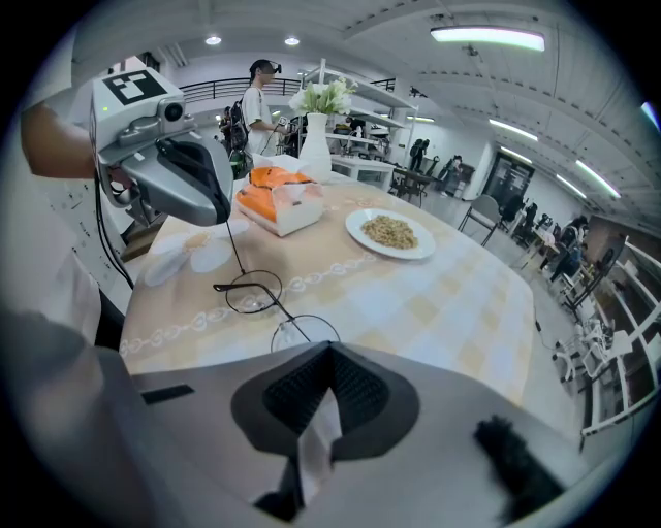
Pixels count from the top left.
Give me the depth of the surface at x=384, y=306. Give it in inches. About 5.9 in.
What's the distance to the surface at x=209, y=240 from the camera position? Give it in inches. Maybe 7.9 in.
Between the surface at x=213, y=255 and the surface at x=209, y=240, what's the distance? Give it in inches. My estimate is 1.7 in.
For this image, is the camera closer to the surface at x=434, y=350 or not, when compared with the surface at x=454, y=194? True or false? true
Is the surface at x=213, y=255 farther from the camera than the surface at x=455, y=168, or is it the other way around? It's the surface at x=455, y=168.
